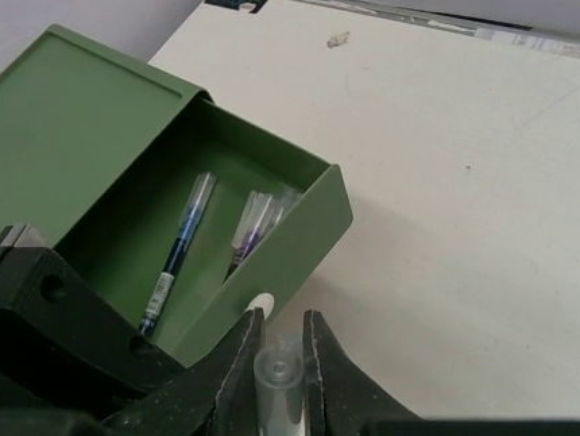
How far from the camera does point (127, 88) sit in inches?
15.46

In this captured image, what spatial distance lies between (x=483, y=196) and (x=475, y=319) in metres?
0.12

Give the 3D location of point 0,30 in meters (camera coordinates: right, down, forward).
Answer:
(-0.353, -0.227, 0.673)

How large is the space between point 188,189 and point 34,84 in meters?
0.15

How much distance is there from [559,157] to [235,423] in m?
0.49

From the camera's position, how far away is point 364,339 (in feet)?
1.51

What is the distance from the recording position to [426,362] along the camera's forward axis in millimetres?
431

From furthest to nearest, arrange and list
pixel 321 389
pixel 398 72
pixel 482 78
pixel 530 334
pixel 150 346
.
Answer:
pixel 398 72 > pixel 482 78 > pixel 530 334 > pixel 150 346 > pixel 321 389

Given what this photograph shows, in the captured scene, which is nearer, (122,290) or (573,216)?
(122,290)

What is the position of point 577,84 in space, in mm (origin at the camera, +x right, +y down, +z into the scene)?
(290, -134, 533)

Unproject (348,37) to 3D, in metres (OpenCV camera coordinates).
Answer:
(0.074, -0.226, 0.683)

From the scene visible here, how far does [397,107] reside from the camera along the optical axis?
0.59m

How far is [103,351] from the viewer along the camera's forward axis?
5.77 inches

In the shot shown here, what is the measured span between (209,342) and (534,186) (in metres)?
0.35

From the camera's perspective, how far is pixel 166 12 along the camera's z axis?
84.2 cm

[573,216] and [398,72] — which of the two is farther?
[398,72]

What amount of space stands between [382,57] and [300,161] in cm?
35.4

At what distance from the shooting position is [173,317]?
14.04 inches

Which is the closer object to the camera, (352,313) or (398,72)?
(352,313)

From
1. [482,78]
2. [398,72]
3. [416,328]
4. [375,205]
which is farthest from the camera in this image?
[398,72]

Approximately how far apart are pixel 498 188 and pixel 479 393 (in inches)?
7.77

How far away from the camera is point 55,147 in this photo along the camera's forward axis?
0.39 meters

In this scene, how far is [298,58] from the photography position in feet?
2.27
